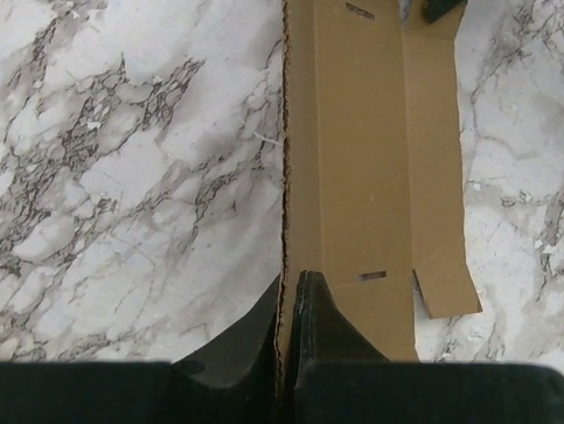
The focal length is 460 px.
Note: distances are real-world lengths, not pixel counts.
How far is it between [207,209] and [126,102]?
0.317 ft

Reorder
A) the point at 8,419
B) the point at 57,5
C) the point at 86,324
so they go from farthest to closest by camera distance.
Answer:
the point at 57,5, the point at 86,324, the point at 8,419

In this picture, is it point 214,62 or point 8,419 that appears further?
point 214,62

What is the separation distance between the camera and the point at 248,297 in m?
0.317

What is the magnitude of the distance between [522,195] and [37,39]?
384 millimetres

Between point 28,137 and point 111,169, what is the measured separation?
0.192ft

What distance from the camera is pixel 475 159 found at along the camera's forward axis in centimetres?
35.9

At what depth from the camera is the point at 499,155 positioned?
0.362m

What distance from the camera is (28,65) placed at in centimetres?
33.6

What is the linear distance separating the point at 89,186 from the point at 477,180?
0.288 m

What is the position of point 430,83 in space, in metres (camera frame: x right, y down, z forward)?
(0.111, -0.096, 0.338)

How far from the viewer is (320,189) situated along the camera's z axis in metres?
0.270

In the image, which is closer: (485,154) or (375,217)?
(375,217)

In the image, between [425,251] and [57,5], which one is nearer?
[425,251]

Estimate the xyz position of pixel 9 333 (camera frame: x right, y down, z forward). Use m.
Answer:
(-0.170, 0.076, 0.297)

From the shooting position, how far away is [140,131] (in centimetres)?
33.4

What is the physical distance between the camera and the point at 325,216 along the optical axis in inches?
10.68

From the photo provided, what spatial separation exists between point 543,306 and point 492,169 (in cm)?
11.5

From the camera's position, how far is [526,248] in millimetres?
348

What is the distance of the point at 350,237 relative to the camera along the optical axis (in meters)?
0.283

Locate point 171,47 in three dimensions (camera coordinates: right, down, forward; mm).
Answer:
(-82, -122, 351)

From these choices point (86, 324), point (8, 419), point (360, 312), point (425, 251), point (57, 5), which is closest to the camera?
point (8, 419)

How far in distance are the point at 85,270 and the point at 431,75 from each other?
28.1cm
